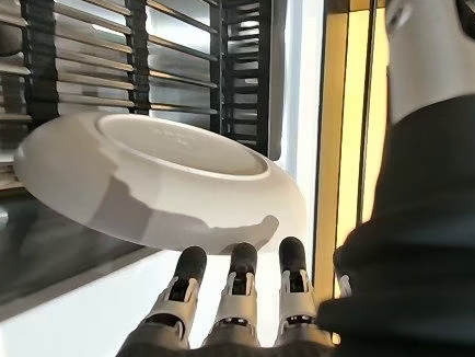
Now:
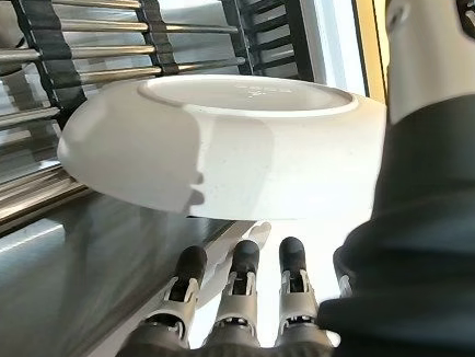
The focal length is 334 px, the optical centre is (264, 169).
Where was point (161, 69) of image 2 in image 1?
[134, 104]
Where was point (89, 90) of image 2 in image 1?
[63, 108]
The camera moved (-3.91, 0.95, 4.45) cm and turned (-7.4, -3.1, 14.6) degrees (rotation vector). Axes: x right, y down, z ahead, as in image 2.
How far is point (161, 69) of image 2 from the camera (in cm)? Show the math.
Same point in image 1: (134, 104)
Lens distortion: small
Corrected for the turn = (134, 104) rotated by (7.4, 3.1, -14.6) degrees = (133, 94)
Disparity in x = 133 - 161 = -28 px
Pixels from centre = 133 - 264 = -131 px
Depth = (focal length × move right - pixels from centre × move ahead) / disparity = (334 × (-3.91) - (-131) × 4.45) / (-28) = (-1305.94 - (-582.95)) / (-28) = -722.99 / (-28) = 25.8 cm
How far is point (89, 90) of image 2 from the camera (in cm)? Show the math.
Same point in image 1: (63, 108)
Lens distortion: small
Corrected for the turn = (63, 108) rotated by (7.4, 3.1, -14.6) degrees = (69, 116)
Disparity in y = 116 - 90 = 26 px
Pixels from centre = 116 - 169 = -53 px
Depth = (focal length × move down - pixels from centre × move ahead) / disparity = (334 × 0.95 - (-53) × 4.45) / 26 = (317.3 - (-235.85)) / 26 = 553.15 / 26 = 21.3 cm
